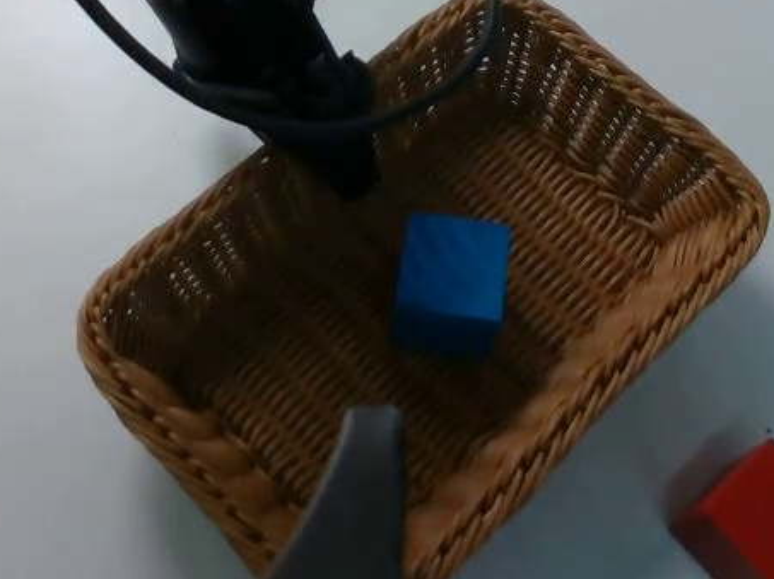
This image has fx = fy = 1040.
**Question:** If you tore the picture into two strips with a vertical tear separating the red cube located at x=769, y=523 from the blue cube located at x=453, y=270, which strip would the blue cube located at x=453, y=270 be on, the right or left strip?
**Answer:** left

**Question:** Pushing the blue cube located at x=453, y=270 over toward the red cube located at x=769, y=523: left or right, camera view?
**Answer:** right

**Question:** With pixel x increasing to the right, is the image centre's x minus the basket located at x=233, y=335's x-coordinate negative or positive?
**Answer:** positive

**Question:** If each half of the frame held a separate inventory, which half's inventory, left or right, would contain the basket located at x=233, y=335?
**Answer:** left

